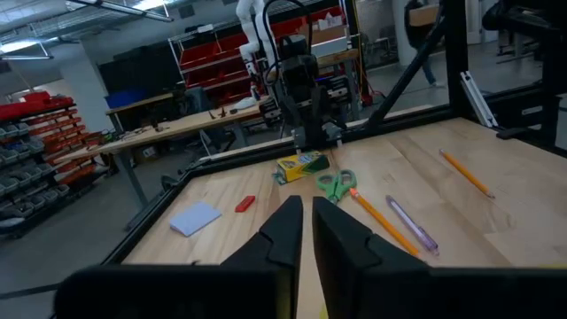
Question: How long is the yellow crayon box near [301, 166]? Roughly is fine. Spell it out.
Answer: Five inches.

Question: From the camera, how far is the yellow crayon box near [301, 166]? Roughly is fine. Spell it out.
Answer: Twenty-four inches.

